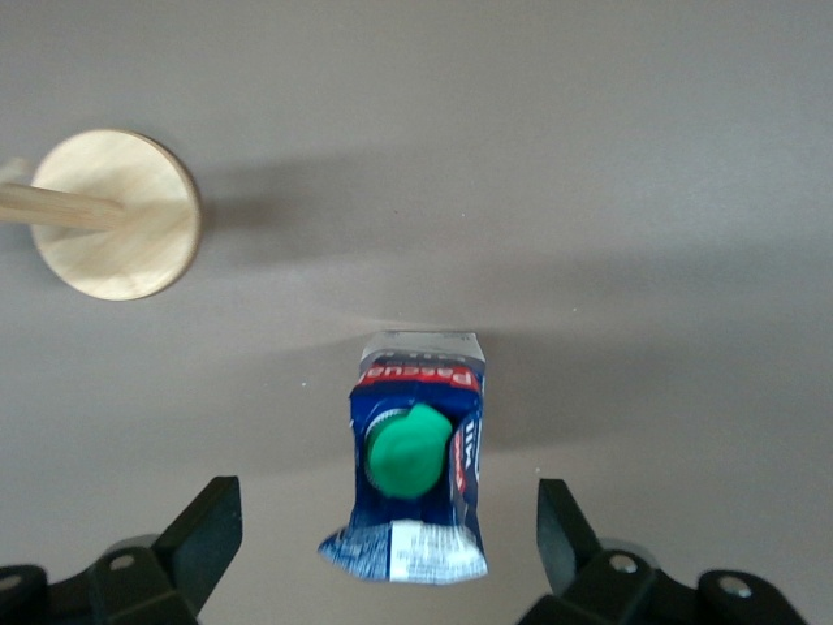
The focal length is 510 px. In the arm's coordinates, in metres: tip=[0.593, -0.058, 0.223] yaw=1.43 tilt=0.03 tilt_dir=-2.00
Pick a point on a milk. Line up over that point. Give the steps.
Milk: at (406, 449)
Spot straight below the gripper: (396, 471)
Error right in the image: about 0.004 m
Error up in the image: about 0.008 m
Image right, in the arm's axes = (cos(yaw), sin(yaw)) = (cos(1.43), sin(1.43)) = (0.140, 0.990)
Image up, in the arm's axes = (-sin(yaw), cos(yaw)) = (-0.990, 0.140)
Move = error right * image right + error up * image up = 0.004 * (0.140, 0.990) + 0.008 * (-0.990, 0.140) = (-0.007, 0.005) m
Target = tip + move = (0.593, -0.058) + (-0.007, 0.005) = (0.586, -0.053) m
Length of the move = sqrt((-0.007)^2 + 0.005^2) = 0.009 m
Lined up before the move (within 0.02 m)? 0.009 < 0.02, so yes
